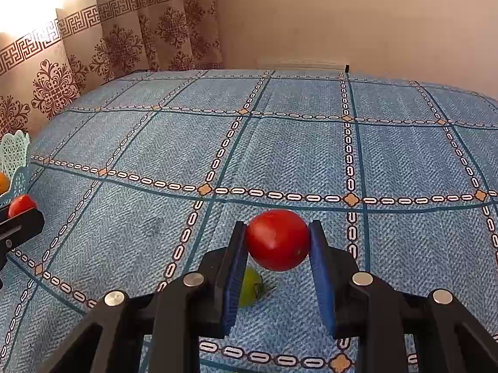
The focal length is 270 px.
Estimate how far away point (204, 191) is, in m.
0.230
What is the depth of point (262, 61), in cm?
119.0
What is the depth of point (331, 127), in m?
0.298
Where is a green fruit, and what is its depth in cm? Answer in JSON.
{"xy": [252, 284], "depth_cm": 14.6}
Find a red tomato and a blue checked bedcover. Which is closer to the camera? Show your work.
Red tomato: pixel (276, 235), depth ≈ 10.8 cm
Blue checked bedcover: pixel (433, 182), depth ≈ 21.8 cm
Comparison: 10.8 < 21.8
Closer: red tomato
